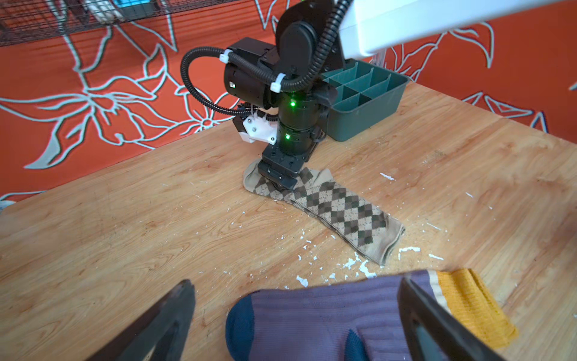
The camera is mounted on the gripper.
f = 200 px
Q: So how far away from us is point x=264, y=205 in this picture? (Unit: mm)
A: Estimated at 393 mm.
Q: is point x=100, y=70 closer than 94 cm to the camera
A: Yep.
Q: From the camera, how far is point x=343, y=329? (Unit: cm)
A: 24.6 cm.
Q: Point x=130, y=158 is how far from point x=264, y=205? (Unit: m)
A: Around 0.435 m, point to point.
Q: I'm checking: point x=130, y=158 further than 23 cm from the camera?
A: Yep.
